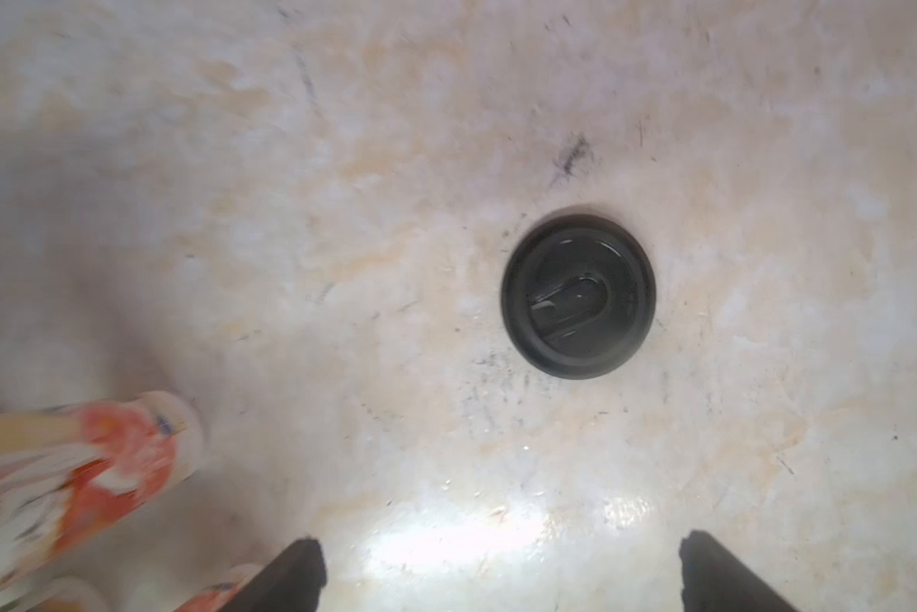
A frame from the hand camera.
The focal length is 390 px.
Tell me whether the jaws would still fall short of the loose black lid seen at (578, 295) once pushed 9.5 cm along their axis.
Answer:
Yes
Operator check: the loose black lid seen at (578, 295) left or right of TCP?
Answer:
right
